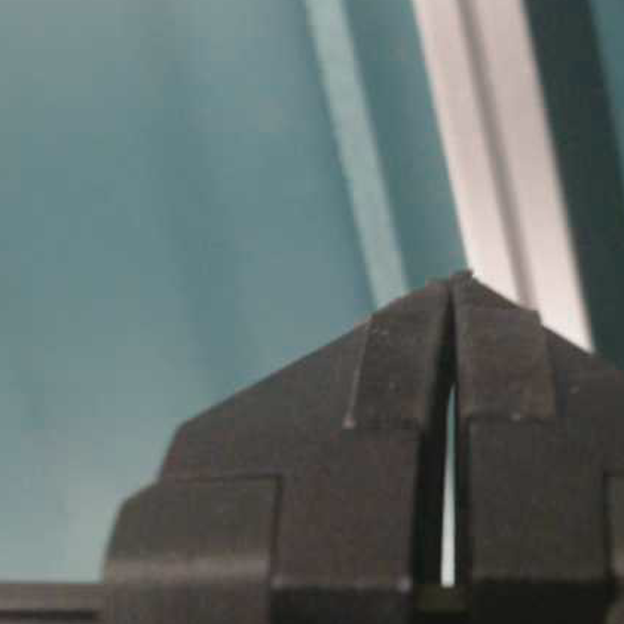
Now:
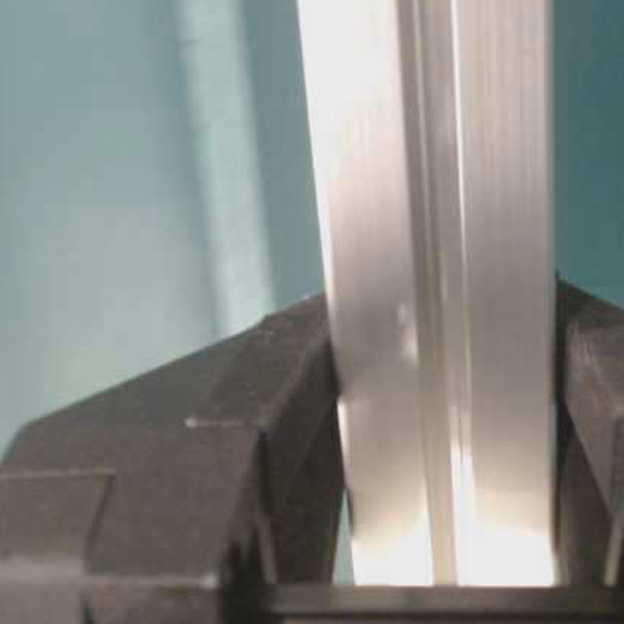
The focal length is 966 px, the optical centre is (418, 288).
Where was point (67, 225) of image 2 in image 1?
[243, 263]
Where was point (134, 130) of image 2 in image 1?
[280, 186]
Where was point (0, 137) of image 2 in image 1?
[193, 208]
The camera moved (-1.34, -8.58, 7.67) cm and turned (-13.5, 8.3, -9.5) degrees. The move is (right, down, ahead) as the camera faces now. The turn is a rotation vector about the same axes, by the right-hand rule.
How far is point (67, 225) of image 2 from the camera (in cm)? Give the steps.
In image 1: (243, 263)
Lens distortion: small
Without the rotation = (243, 263) rotated by (13.5, -8.3, 9.5) degrees = (110, -19)
Disparity in y = -19 - 225 = -244 px
Pixels from centre = -19 - 288 = -307 px
Depth = (focal length × move down - pixels from centre × move ahead) / disparity = (966 × (-8.58) - (-307) × 7.67) / (-244) = (-8288.28 - (-2354.69)) / (-244) = -5933.59 / (-244) = 24.3 cm
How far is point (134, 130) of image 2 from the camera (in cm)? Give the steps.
In image 1: (280, 186)
Lens distortion: small
Without the rotation = (280, 186) rotated by (13.5, -8.3, 9.5) degrees = (161, -98)
Disparity in y = -98 - 130 = -228 px
Pixels from centre = -98 - 288 = -386 px
Depth = (focal length × move down - pixels from centre × move ahead) / disparity = (966 × (-8.58) - (-386) × 7.67) / (-228) = (-8288.28 - (-2960.62)) / (-228) = -5327.66 / (-228) = 23.4 cm
